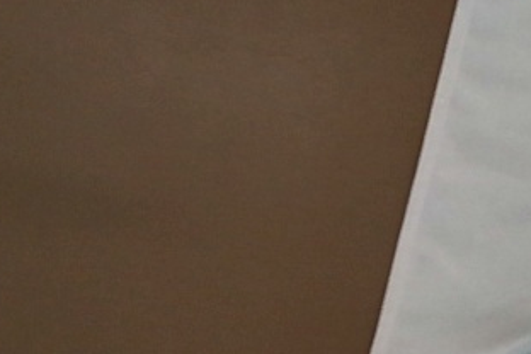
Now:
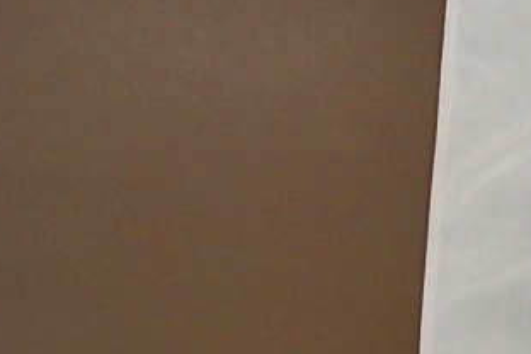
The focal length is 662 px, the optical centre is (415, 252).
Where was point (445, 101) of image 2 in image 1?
[394, 288]
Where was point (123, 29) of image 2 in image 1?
[36, 141]
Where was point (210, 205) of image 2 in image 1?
[106, 353]
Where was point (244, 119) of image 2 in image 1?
[160, 267]
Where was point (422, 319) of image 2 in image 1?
out of view
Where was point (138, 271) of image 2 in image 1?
out of view
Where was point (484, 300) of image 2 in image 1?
out of view
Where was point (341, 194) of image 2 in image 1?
out of view
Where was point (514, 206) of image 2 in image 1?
out of view
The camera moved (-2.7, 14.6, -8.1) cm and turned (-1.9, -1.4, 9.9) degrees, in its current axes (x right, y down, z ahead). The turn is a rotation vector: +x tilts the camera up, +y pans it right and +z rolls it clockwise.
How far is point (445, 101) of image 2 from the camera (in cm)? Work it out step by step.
Same point in image 1: (394, 288)
Lens distortion: small
Corrected for the turn = (394, 288) rotated by (1.9, 1.4, -9.9) degrees = (415, 268)
Parallax in y = 268 - 101 = 167 px
Pixels from centre = 268 - 252 = 16 px
Depth = (focal length × move down - pixels from centre × move ahead) / parallax = (662 × 14.6 - 16 × (-8.1)) / 167 = (9665.2 - (-129.6)) / 167 = 9794.8 / 167 = 58.7 cm
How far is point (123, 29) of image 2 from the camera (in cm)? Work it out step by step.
Same point in image 1: (36, 141)
Lens distortion: small
Corrected for the turn = (36, 141) rotated by (1.9, 1.4, -9.9) degrees = (40, 185)
Parallax in y = 185 - 29 = 156 px
Pixels from centre = 185 - 252 = -67 px
Depth = (focal length × move down - pixels from centre × move ahead) / parallax = (662 × 14.6 - (-67) × (-8.1)) / 156 = (9665.2 - 542.7) / 156 = 9122.5 / 156 = 58.5 cm
